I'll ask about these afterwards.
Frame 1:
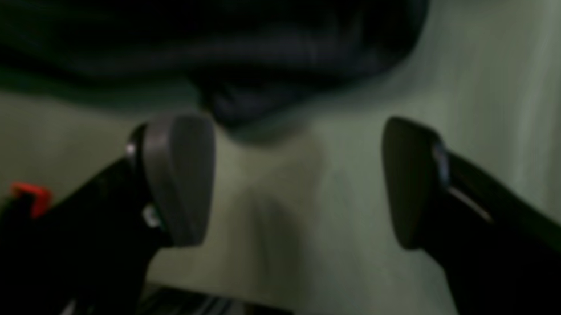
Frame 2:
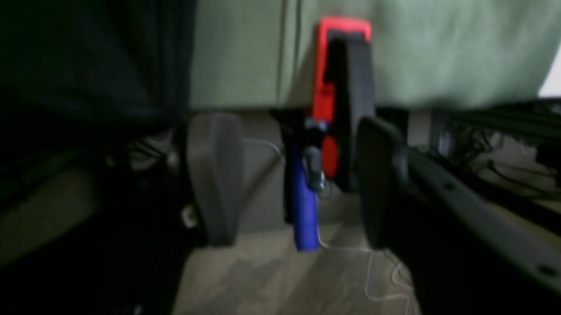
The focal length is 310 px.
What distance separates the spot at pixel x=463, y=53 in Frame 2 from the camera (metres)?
0.178 meters.
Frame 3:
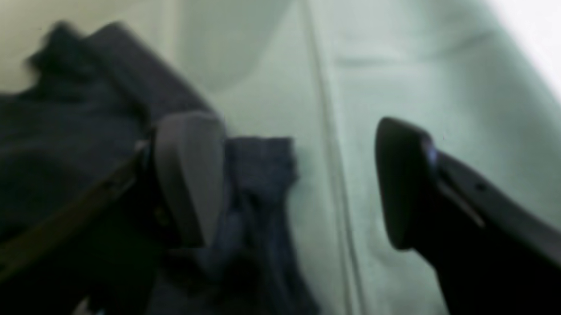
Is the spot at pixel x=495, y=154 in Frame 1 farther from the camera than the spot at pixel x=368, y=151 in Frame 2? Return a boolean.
True
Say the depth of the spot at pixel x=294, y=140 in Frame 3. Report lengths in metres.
0.228 meters.
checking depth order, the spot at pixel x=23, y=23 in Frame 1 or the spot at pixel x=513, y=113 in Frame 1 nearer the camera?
The spot at pixel x=513, y=113 in Frame 1.
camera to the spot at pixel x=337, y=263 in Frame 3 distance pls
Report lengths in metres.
0.188 meters.
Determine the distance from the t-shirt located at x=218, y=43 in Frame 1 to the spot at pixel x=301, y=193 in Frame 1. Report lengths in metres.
0.085 meters.
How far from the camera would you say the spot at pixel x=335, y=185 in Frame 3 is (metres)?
0.208 meters.
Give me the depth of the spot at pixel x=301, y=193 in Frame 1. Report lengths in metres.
0.149 meters.
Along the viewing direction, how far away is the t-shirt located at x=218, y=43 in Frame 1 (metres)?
0.158 meters.
